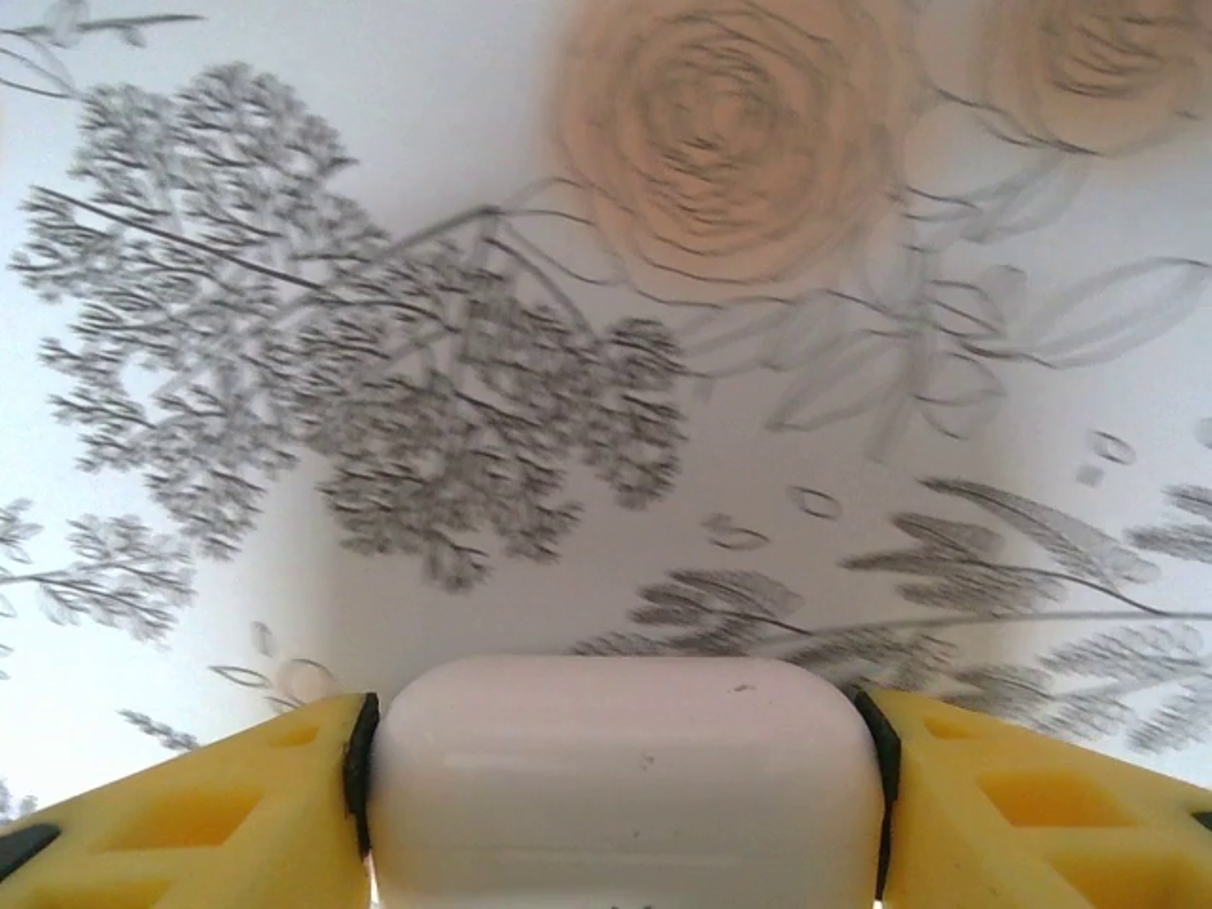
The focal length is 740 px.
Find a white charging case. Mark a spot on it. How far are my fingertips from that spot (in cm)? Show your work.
Where the fingertips would meet: pixel (620, 735), depth ~ 9.3 cm
White charging case: pixel (540, 781), depth ~ 7.7 cm
Ahead = object depth - fingertip depth = 7.7 - 9.3 = -1.6 cm
Right of the fingertips ~ -0.9 cm
Down from the fingertips ~ -0.1 cm
Distance = sqrt(ahead**2 + right**2 + down**2) = sqrt((-1.6)**2 + (-0.9)**2 + (-0.1)**2) = 1.8 cm
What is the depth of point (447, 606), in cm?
9.7
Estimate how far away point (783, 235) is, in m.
0.085
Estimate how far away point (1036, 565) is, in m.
0.089
